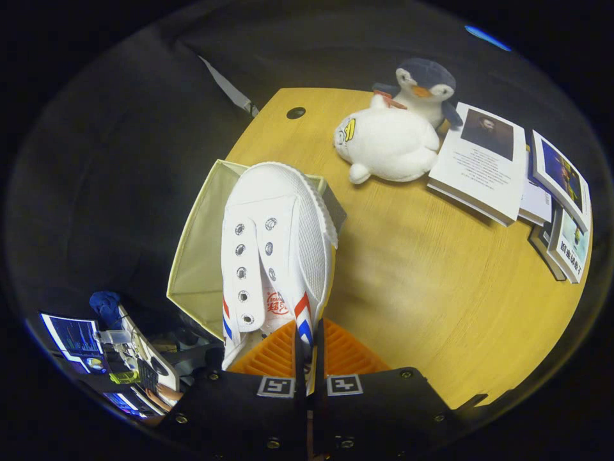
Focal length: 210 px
Comparing the spot at pixel column 397, row 255 and the spot at pixel column 335, row 84, the smaller distance from the camera belongs to the spot at pixel column 397, row 255.
Relative to the camera, the spot at pixel column 366, row 154 sits at a depth of 32 centimeters.
The depth of the spot at pixel column 476, row 147 is 26 centimeters.
Measured from the camera, the spot at pixel column 345, row 285 is 37 centimeters away.
